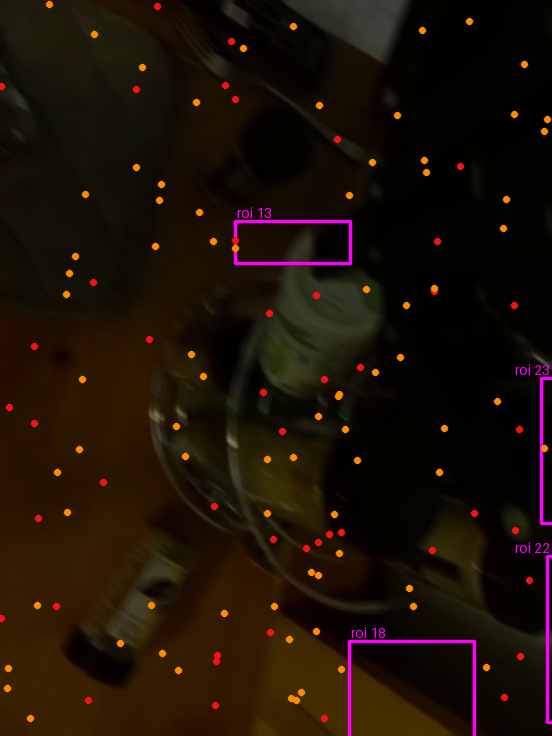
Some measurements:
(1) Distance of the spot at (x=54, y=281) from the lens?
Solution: 35.6 cm from the camera.
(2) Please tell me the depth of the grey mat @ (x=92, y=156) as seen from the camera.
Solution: 36.5 cm, roughly.
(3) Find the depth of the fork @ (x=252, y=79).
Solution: Roughly 42.6 cm.
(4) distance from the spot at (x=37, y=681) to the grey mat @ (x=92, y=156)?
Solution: It's about 33.5 cm.
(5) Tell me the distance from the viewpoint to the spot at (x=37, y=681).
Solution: Somewhere near 35.7 cm.
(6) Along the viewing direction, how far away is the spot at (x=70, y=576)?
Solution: It's 36.7 cm away.
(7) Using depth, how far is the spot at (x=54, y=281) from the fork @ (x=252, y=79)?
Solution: Close to 21.9 cm.
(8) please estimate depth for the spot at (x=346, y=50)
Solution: That's 47.2 cm.
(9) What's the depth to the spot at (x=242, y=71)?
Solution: Somewhere near 42.4 cm.
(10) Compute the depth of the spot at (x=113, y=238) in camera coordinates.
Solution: I'd say 37.3 cm.
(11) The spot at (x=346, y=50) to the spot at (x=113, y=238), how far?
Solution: I get 26.9 cm.
